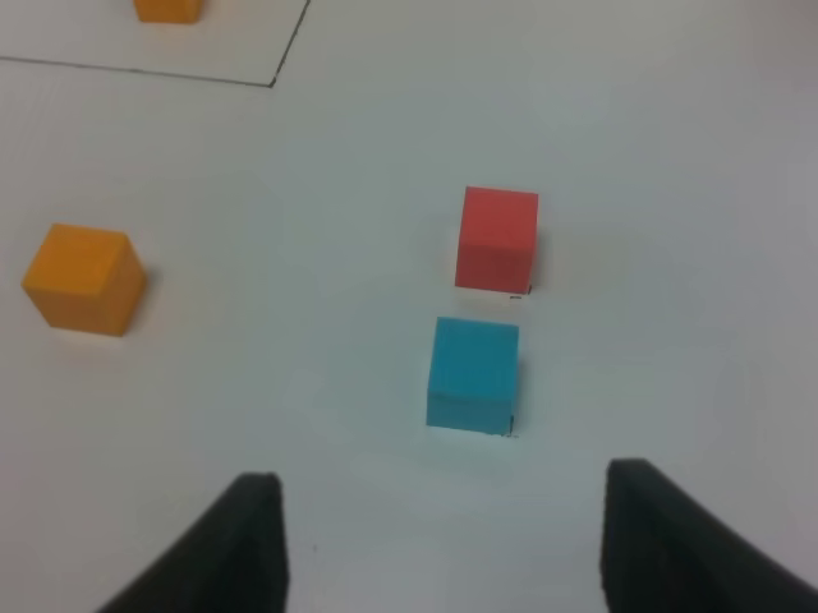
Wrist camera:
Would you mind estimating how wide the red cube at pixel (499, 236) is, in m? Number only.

0.041

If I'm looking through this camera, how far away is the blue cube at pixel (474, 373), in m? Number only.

0.369

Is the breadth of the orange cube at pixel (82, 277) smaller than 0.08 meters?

yep

